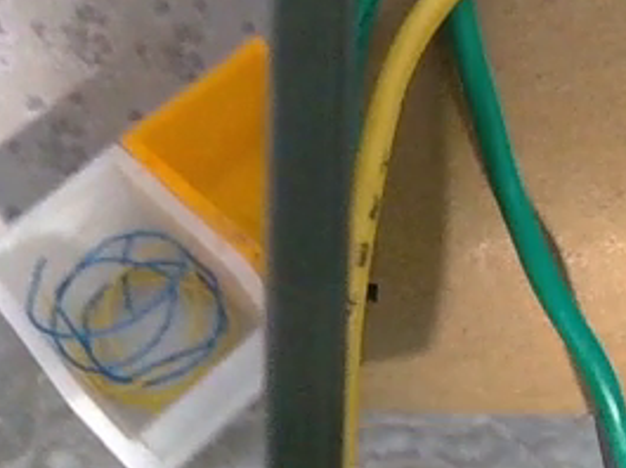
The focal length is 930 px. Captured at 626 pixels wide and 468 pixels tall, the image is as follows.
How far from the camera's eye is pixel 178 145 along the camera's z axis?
61.7 centimetres

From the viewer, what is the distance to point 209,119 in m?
0.622

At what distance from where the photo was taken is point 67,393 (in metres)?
0.495

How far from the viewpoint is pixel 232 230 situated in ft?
1.740

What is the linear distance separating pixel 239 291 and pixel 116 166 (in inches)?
4.94

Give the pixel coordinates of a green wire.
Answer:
(535, 268)

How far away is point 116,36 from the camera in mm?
656

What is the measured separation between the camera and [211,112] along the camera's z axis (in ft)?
2.039

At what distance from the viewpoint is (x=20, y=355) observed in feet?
2.018

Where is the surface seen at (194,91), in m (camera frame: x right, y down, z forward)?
(-0.078, -0.094, 0.608)

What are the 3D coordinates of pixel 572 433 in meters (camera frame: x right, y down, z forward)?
(0.137, 0.105, 0.498)

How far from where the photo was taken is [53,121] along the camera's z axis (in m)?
0.659
